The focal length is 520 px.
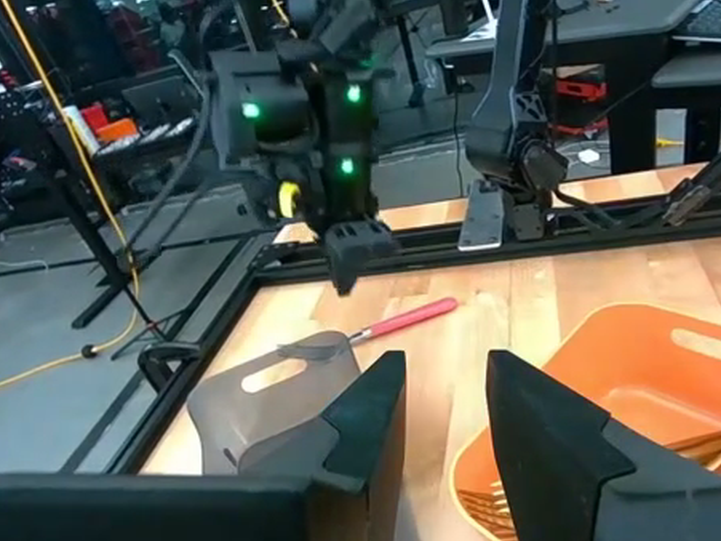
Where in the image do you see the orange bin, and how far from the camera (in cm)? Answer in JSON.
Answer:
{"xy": [680, 386], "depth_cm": 35.6}

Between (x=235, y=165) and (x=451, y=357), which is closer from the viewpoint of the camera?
(x=235, y=165)

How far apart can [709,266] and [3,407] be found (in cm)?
271.5

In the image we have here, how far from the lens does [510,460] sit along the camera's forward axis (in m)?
0.086

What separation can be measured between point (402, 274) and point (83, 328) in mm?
2584

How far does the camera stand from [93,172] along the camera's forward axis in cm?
217.9

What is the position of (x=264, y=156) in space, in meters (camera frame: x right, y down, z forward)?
(-0.075, -0.091, 0.419)

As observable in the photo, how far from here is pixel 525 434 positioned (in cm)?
7.9

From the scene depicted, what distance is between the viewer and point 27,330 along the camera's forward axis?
2.920 meters

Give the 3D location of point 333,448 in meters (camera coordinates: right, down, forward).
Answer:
(-0.003, 0.022, 0.064)

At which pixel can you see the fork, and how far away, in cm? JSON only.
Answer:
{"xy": [400, 320], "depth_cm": 54.6}

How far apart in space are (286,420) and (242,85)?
11.26 inches

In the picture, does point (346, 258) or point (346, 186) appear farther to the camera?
point (346, 186)

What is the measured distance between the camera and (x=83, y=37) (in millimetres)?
3658

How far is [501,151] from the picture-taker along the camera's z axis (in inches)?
20.10

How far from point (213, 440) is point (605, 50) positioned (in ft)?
2.621

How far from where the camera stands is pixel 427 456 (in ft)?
1.316

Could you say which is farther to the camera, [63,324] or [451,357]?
[63,324]

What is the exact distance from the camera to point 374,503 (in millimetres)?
61
